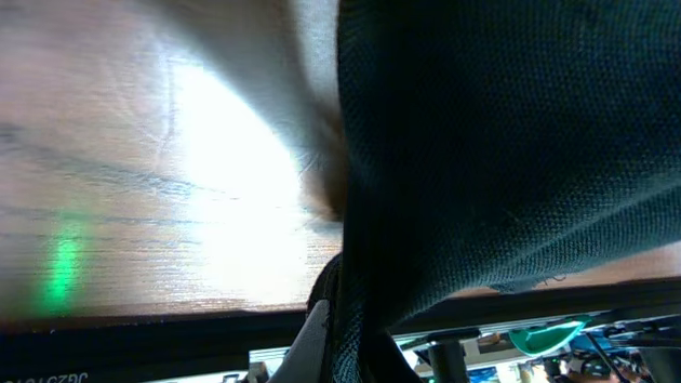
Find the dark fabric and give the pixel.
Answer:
(515,140)

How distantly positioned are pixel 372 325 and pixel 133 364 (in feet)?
0.517

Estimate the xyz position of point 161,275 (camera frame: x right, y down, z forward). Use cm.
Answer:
(-6.5, 3.0, 12.7)

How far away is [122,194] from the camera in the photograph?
3.08 inches

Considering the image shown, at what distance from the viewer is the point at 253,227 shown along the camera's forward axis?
0.103 metres

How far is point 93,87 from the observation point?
5.3 centimetres

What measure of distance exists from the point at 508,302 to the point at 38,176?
10.85 inches

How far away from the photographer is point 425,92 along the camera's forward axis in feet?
0.217

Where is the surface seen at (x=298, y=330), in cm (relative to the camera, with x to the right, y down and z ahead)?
(-2.5, 8.2, 20.7)

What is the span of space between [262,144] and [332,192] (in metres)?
0.027

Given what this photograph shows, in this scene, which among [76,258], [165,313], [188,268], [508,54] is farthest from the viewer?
[165,313]

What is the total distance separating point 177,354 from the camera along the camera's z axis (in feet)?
0.593

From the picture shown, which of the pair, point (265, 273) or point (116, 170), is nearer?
point (116, 170)

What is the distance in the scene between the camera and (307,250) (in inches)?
4.90

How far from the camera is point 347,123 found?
6.7 cm

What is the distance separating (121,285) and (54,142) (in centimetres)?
8.6

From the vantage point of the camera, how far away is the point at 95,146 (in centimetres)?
6.4
